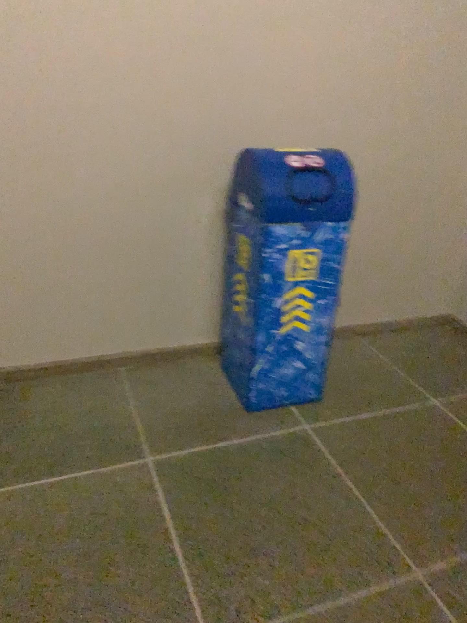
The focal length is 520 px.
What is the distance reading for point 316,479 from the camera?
1922 mm

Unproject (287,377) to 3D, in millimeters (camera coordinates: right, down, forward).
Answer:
(238, 317, 2270)

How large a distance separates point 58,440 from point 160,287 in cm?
83

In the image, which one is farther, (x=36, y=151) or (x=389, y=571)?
(x=36, y=151)

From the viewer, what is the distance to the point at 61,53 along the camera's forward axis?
75.1 inches

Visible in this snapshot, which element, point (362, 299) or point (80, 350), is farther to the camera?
point (362, 299)

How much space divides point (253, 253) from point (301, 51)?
95cm

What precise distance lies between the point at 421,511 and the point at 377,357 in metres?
1.05

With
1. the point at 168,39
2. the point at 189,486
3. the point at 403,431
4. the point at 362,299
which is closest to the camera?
the point at 189,486

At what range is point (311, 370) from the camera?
2307 millimetres

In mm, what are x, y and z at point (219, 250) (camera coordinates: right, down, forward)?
(-65, -256, 2461)

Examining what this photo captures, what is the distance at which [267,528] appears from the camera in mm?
1704

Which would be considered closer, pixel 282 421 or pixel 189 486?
pixel 189 486

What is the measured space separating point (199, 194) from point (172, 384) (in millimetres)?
880

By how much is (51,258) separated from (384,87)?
171 centimetres

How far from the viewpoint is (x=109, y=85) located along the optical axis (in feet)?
6.60

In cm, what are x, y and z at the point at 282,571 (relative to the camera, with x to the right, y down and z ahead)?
(15, 80, 156)

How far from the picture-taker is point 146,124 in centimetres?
212

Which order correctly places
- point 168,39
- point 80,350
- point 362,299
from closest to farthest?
point 168,39
point 80,350
point 362,299

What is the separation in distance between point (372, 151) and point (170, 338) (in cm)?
137

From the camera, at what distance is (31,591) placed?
1462 millimetres

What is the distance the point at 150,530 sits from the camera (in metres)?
1.67

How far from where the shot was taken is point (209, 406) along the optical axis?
2.28 metres
